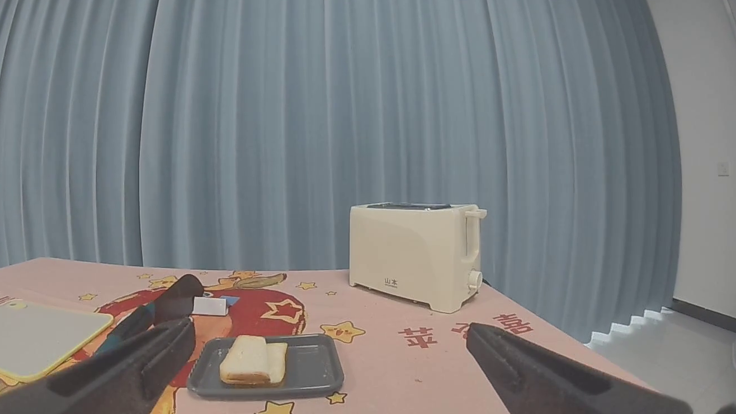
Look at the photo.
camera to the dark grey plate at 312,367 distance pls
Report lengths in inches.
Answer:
11.2 in
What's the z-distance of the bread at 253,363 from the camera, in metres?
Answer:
0.259 m
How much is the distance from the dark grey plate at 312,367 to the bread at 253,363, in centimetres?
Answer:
6.7 cm
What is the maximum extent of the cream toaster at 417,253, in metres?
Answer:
0.234 m
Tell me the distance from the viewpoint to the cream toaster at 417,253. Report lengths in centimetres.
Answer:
44.0 cm
